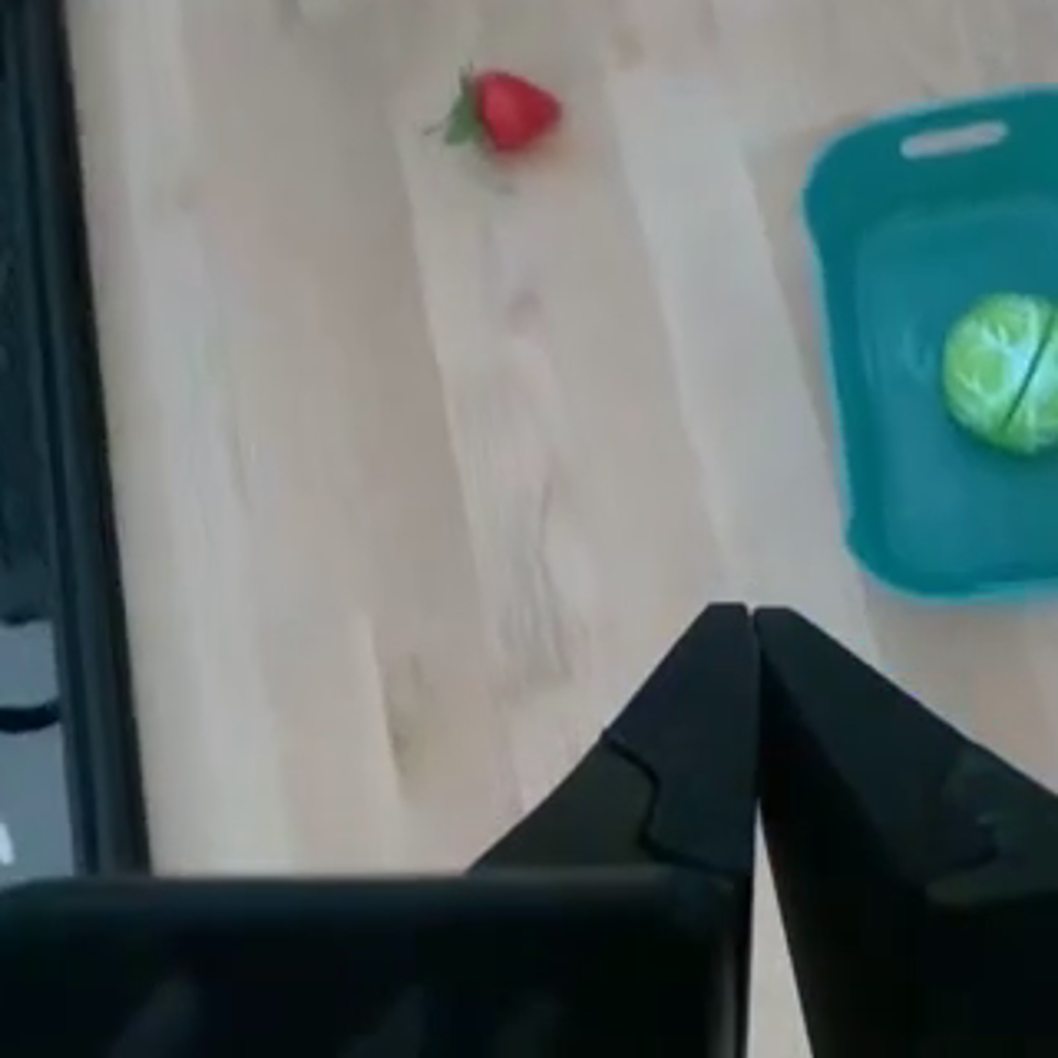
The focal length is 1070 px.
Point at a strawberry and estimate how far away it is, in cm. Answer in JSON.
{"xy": [504, 114], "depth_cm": 42.0}
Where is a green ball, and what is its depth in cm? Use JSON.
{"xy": [1026, 365], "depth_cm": 33.1}
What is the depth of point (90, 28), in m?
0.51
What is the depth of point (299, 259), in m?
0.46
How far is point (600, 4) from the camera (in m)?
0.44
